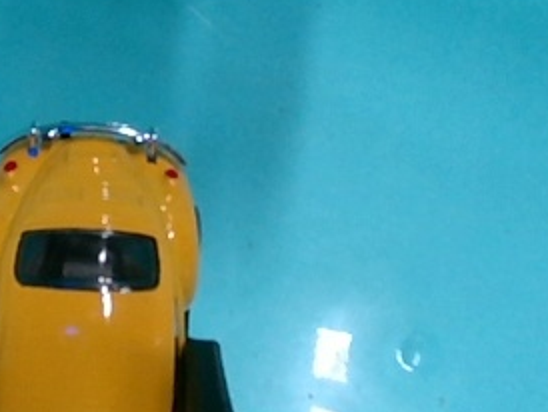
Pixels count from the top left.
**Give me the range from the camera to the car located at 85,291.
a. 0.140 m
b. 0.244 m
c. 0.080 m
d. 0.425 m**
a

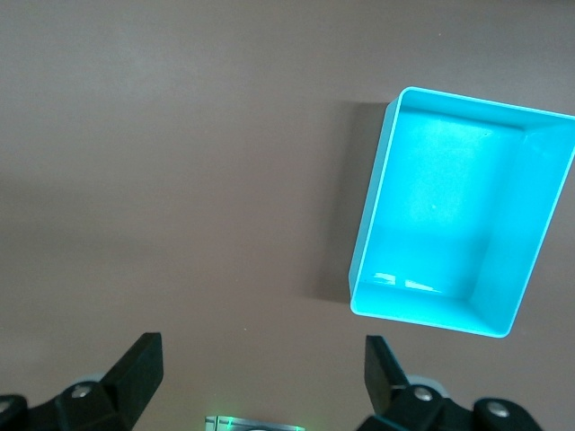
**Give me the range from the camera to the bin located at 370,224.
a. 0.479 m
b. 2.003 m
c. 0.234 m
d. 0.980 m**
a

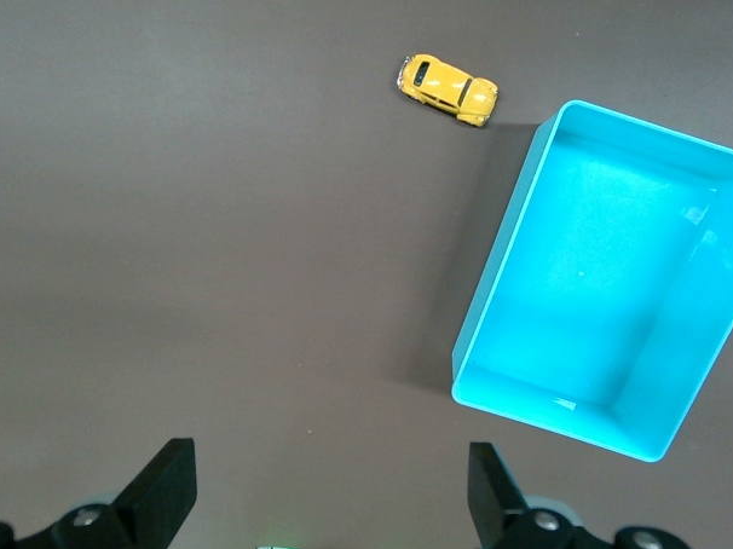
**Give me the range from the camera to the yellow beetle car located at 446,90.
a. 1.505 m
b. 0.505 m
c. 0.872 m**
b

